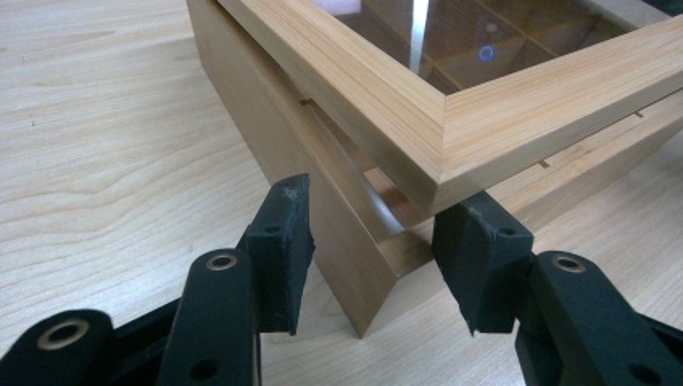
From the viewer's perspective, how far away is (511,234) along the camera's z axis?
72 millimetres

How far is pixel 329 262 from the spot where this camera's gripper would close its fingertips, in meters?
0.06

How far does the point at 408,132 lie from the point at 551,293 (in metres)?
0.04

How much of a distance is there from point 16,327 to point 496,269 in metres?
0.20

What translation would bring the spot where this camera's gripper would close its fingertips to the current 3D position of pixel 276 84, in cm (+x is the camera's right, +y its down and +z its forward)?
(-3.6, -5.2, 3.0)

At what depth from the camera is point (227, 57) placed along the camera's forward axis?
189mm

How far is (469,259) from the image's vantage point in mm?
79

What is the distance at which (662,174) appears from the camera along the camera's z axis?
0.24 m

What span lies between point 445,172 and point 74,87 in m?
0.27

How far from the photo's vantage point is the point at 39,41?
26.5 centimetres

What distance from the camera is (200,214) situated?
0.631 feet

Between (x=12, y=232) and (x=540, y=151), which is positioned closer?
(x=540, y=151)

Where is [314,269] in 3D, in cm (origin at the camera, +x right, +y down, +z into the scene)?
(-1.4, 3.9, 17.9)

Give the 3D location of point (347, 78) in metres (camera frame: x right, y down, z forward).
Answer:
(0.001, -0.031, 0.094)

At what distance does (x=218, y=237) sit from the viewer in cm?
18.6

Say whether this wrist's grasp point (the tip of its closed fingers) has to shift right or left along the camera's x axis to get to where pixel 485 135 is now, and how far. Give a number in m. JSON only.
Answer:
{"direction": "right", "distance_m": 0.024}

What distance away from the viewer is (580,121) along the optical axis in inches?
3.60

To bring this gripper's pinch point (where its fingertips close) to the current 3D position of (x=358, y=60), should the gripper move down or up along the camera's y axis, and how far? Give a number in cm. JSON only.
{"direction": "up", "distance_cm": 4.5}

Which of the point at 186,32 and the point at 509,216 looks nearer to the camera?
the point at 509,216

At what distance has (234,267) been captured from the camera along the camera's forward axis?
0.225 ft

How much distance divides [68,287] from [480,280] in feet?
0.60

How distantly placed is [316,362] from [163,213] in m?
0.11

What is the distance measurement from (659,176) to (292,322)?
29.0cm

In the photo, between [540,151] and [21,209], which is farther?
[21,209]

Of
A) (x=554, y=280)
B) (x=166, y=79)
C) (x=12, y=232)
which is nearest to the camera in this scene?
(x=554, y=280)

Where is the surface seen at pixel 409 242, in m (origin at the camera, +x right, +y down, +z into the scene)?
(0.019, 0.014, 0.099)

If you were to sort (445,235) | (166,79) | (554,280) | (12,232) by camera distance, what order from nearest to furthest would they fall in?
(554,280), (445,235), (12,232), (166,79)
